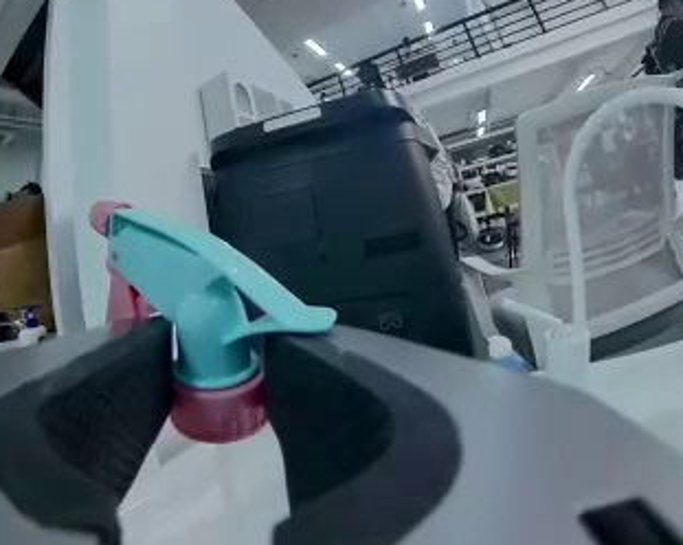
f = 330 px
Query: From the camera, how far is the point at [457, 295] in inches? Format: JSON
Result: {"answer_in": 30.1}
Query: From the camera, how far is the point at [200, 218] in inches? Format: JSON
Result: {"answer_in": 27.5}
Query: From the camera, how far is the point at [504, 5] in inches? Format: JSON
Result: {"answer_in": 155.1}
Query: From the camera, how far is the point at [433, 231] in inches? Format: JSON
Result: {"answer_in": 28.7}
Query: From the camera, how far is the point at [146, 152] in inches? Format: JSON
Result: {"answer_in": 21.5}
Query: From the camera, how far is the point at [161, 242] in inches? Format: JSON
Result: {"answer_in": 3.6}
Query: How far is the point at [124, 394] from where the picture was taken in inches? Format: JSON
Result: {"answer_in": 3.0}
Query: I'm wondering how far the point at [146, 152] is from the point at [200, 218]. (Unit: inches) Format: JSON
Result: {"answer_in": 7.9}
